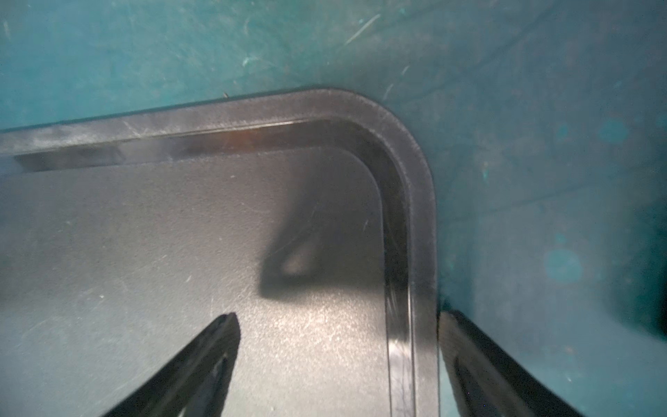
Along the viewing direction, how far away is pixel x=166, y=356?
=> 12.3 cm
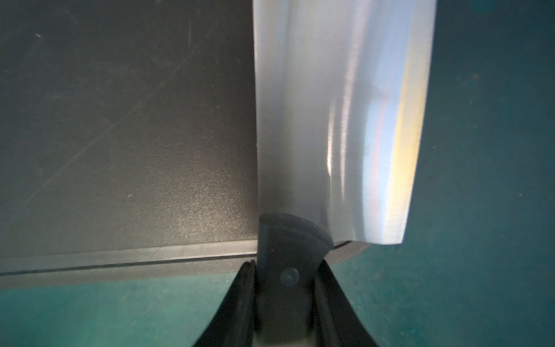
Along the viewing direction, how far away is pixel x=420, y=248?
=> 12.4 cm
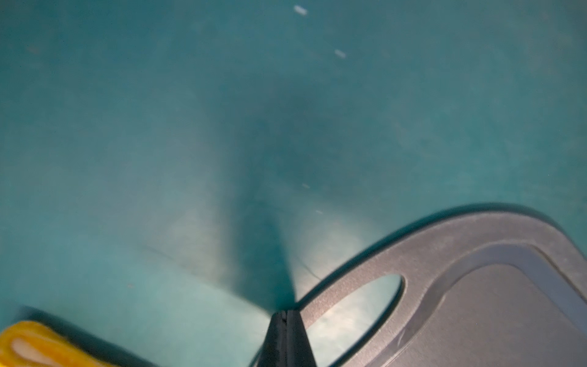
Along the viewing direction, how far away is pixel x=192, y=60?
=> 6.2 cm
